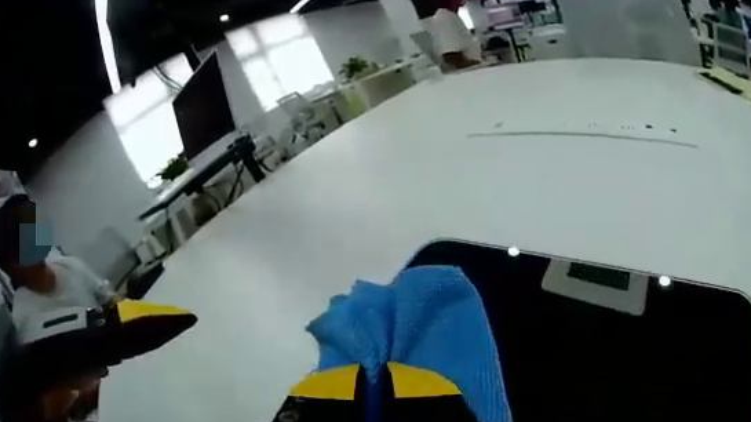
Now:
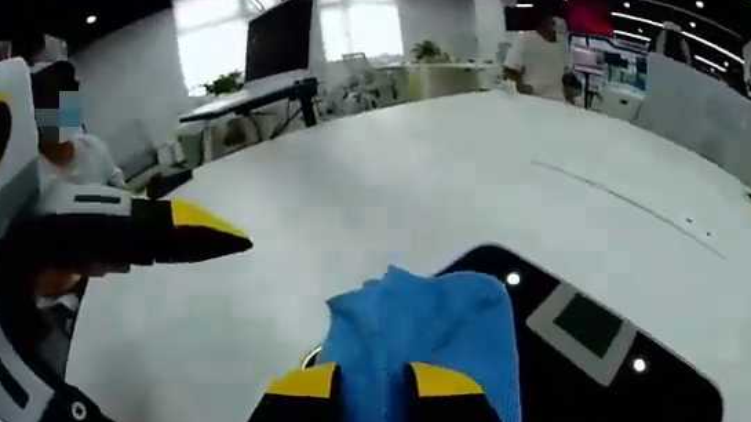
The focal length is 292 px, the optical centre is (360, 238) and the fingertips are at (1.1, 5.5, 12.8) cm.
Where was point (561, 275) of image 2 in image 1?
[522, 247]
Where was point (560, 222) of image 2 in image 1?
[509, 187]
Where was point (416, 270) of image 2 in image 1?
[381, 280]
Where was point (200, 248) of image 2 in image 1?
[155, 336]
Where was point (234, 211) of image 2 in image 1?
[209, 286]
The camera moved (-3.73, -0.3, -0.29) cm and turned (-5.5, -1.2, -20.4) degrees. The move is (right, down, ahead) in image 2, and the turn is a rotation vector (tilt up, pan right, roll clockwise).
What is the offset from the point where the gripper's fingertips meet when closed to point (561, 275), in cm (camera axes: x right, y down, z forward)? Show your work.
Match in image 1: (522, 247)
Lens distortion: too large to triangulate
Depth by eye ≈ 16.9 cm
Right of the camera ≈ 14.1 cm
Down from the camera ≈ 2.6 cm
Offset = (right, down, depth) − fingertips = (14.1, 2.6, 16.9) − (1.1, 5.5, 12.8) = (13.0, -2.9, 4.1) cm
Would the fingertips close on that exact spot? no
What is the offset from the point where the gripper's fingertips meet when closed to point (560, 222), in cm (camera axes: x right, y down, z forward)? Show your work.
Match in image 1: (509, 187)
Lens distortion: too large to triangulate
Depth by eye ≈ 21.5 cm
Right of the camera ≈ 17.7 cm
Down from the camera ≈ -1.4 cm
Offset = (right, down, depth) − fingertips = (17.7, -1.4, 21.5) − (1.1, 5.5, 12.8) = (16.6, -6.9, 8.7) cm
Would the fingertips close on that exact spot? no
